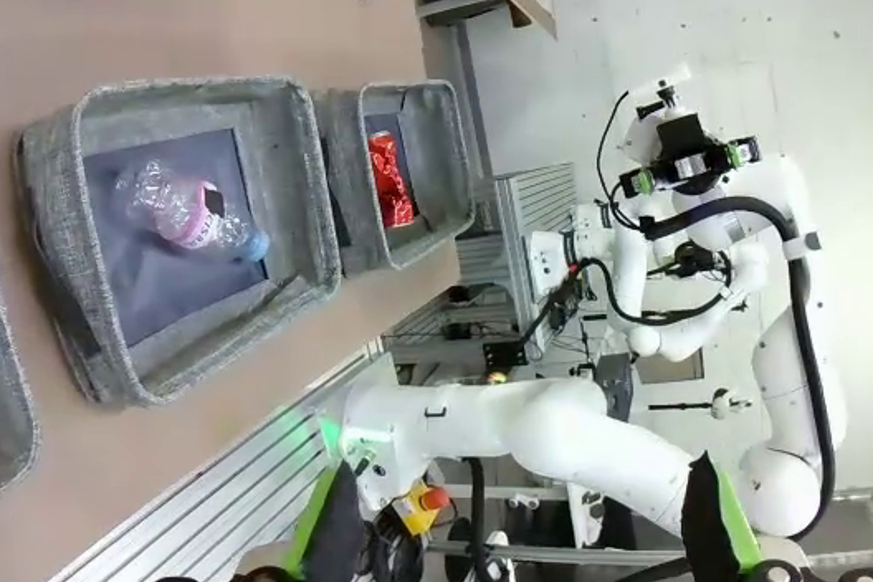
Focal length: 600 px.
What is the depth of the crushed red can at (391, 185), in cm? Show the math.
Real size ≈ 12.2 cm
Opposite edges: (381, 133), (400, 225)
Size in pixels = √((400 - 381)² + (225 - 133)²) = 94 px
Distance from the camera = focal length × real size / size in pixels = 600 × 12.2 / 94 = 77.9 cm
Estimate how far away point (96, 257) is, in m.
0.314
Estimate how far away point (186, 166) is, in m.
0.479
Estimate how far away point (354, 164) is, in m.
0.637
